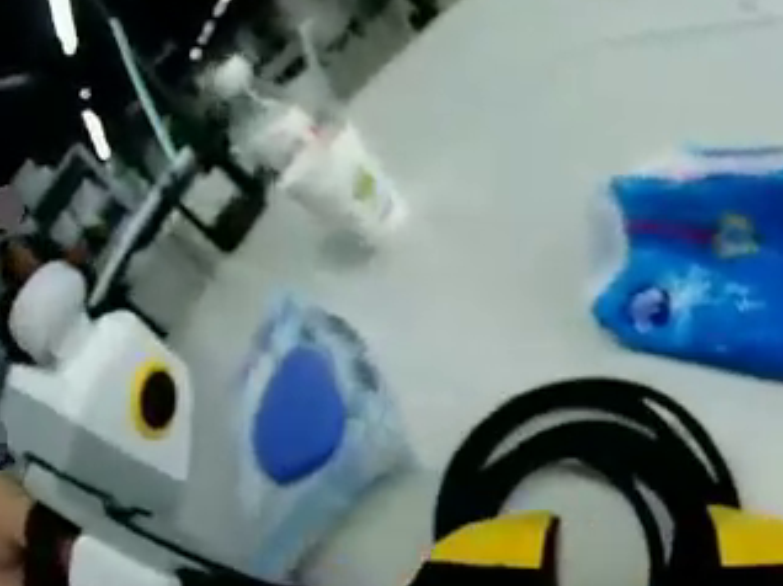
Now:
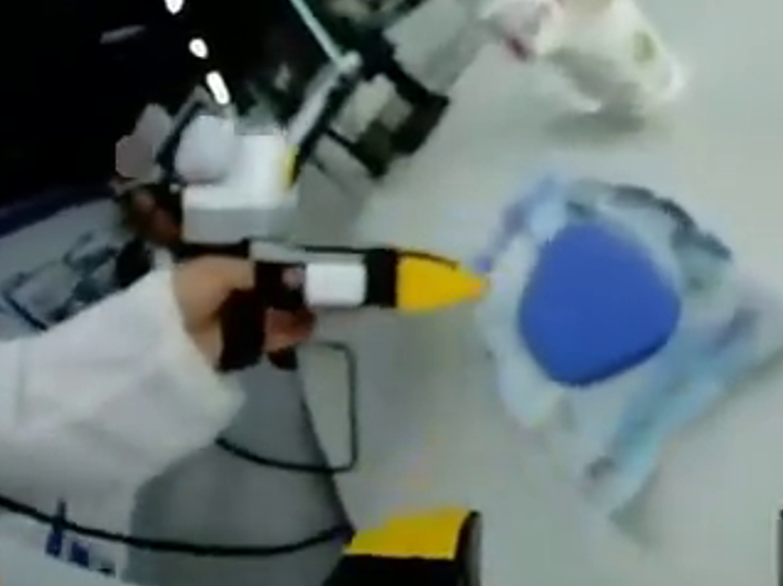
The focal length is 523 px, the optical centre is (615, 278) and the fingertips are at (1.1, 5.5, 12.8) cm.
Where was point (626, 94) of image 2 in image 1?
[351, 226]
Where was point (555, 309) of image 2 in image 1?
[274, 417]
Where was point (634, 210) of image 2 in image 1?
[337, 338]
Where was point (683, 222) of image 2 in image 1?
[360, 354]
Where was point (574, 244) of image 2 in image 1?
[296, 364]
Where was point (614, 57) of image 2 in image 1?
[336, 194]
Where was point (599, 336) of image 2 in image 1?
[291, 444]
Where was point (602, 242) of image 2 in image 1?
[312, 364]
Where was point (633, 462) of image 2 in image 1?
[286, 552]
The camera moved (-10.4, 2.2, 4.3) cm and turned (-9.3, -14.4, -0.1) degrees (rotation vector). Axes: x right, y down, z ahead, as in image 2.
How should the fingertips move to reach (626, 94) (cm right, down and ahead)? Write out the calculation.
Same point in image 1: (351, 226)
Lens distortion: too large to triangulate
Depth ≈ 30.9 cm
Right of the camera ≈ 0.7 cm
Down from the camera ≈ -11.3 cm
From the fingertips = (right, down, depth) - fingertips = (0.7, -11.3, 30.9) - (1.1, 5.5, 12.8) = (-0.4, -16.8, 18.1) cm
Between the fingers? no
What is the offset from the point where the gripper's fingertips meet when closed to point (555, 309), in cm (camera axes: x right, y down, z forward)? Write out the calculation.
Same point in image 1: (274, 417)
Lens distortion: too large to triangulate
Depth ≈ 26.7 cm
Right of the camera = (x - centre x) * depth / focal length = (555 - 615) * 26.7 / 523 = -3.1 cm
Down from the camera = (y - centre y) * depth / focal length = (309 - 278) * 26.7 / 523 = 1.6 cm
From the fingertips = (right, down, depth) - fingertips = (-3.1, 1.6, 26.7) - (1.1, 5.5, 12.8) = (-4.2, -3.9, 13.9) cm
Between the fingers? no
